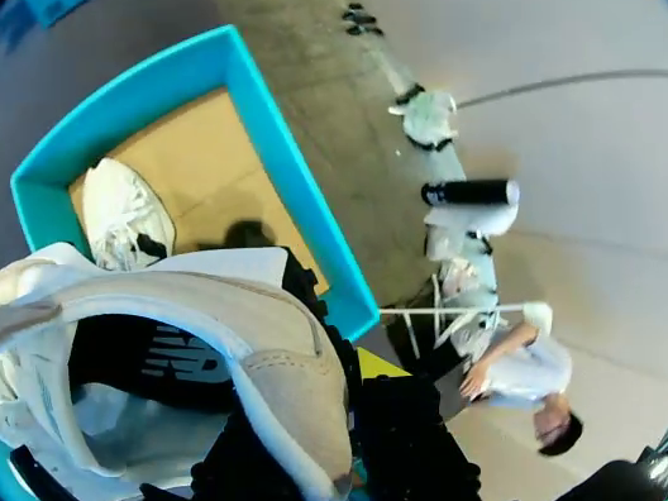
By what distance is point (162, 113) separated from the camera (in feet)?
0.898

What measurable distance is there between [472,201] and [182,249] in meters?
1.240

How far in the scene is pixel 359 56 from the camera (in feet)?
3.873

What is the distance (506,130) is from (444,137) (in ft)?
1.105

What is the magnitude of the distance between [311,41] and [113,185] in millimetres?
1324

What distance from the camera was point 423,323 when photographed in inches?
59.12

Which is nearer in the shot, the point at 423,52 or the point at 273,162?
the point at 273,162

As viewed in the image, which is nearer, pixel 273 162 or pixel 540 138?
pixel 273 162

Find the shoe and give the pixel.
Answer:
[167,359]

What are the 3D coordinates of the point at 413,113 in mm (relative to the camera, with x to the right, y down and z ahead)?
(417, -729, 1238)

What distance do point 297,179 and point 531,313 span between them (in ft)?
3.845

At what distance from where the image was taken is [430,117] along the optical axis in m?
1.138

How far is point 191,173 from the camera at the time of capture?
314 millimetres

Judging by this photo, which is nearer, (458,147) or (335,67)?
(335,67)

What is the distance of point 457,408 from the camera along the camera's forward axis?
0.988 m

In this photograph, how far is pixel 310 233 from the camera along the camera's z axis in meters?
0.337

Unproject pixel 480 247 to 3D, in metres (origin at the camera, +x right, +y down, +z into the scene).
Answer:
(1.035, -0.023, 1.690)

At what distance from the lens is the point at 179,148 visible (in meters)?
0.301
